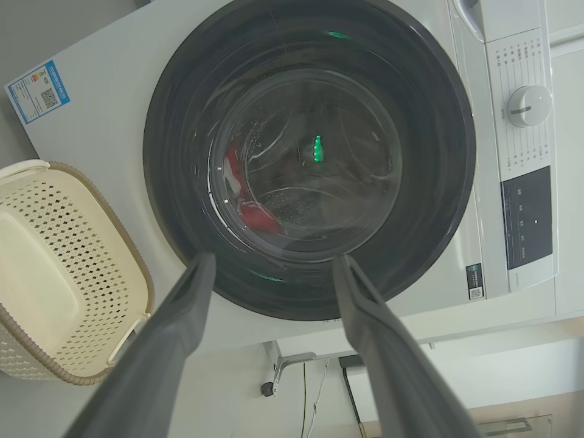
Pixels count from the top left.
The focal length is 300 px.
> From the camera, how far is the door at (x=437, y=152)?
The door at (x=437, y=152) sits about 42.1 cm away.
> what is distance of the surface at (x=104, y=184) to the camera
I'd say 47.2 cm.
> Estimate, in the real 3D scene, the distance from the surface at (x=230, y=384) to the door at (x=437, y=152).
It comes to 97.0 cm.
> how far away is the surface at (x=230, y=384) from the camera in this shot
Roughly 99.0 cm.
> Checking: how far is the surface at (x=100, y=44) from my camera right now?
The surface at (x=100, y=44) sits about 42.4 cm away.
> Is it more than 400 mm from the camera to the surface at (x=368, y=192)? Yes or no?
Yes
